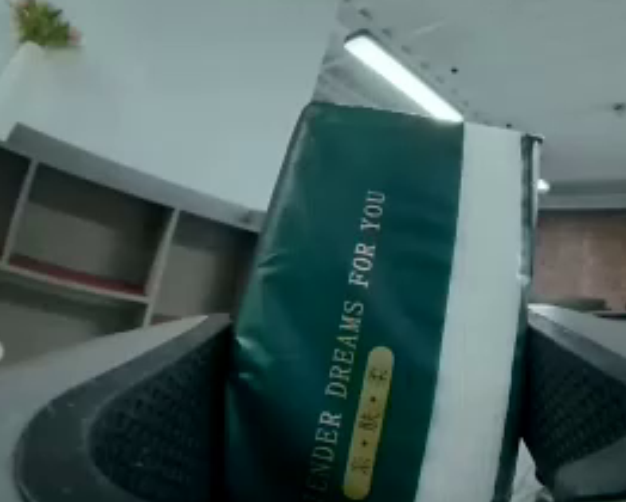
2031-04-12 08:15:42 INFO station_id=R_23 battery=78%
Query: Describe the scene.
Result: A green and white pack with printed lettering is held upright between two dark, textured gripper fingers. Behind it are grey open shelves, a pale wall and a flower arrangement at the upper left. A bright strip light is on the ceiling.
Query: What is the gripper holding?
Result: A green and white soft pack
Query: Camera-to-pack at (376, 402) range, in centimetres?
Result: about 9.9 centimetres
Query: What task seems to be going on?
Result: Picking up or moving a pack
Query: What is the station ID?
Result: The station ID is R_23.
